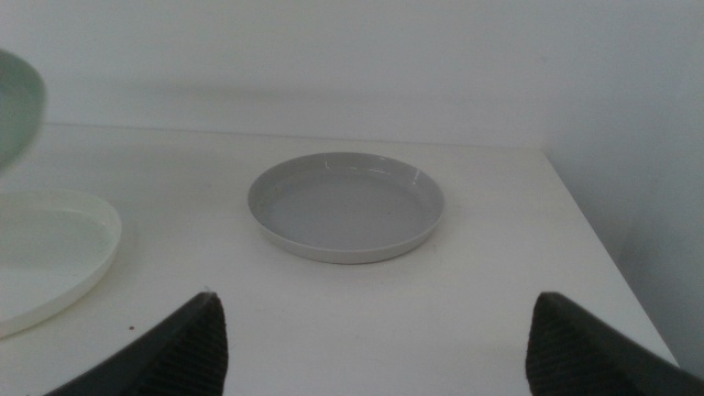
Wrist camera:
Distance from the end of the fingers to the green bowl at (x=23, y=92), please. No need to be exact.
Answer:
Roughly 14 inches.
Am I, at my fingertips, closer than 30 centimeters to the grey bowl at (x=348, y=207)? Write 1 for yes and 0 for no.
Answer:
0
